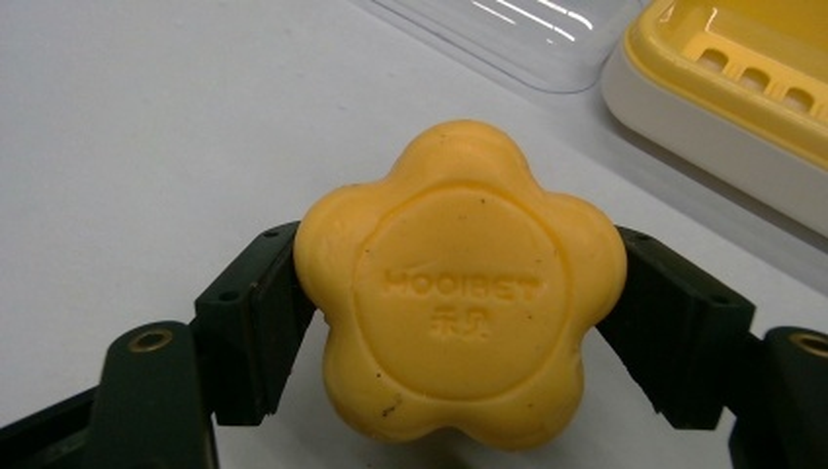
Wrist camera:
Width-wise, the flower-shaped soap comes in at 55 millimetres.
The z-distance from the camera to the flower-shaped soap is 66 millimetres.
